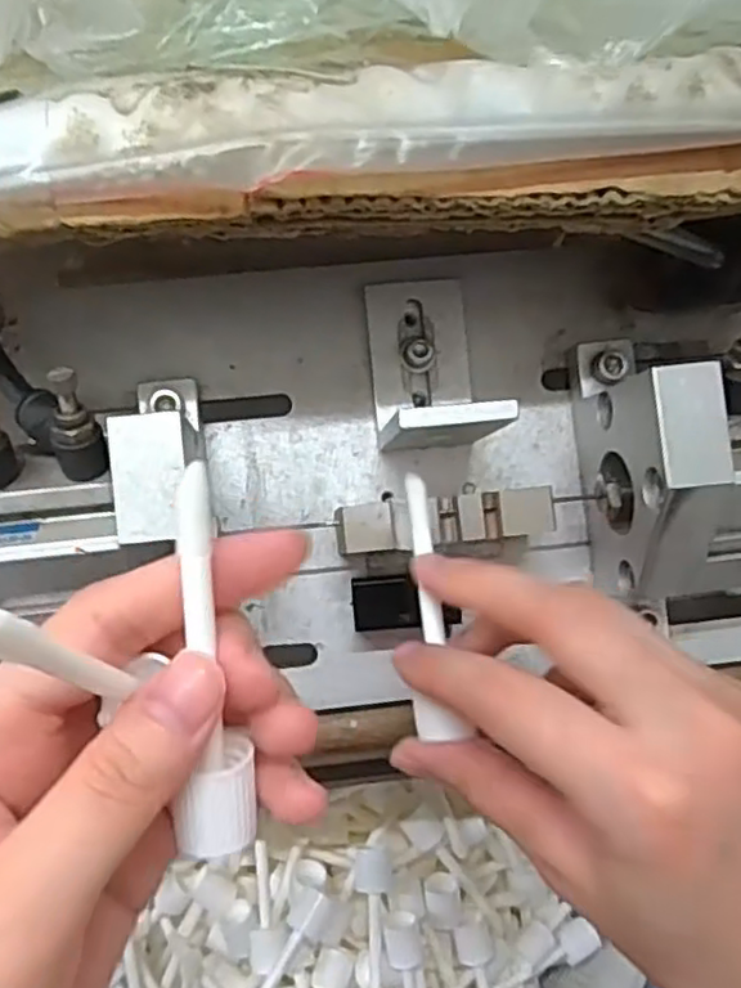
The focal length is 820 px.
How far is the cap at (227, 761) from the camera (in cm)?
17.1
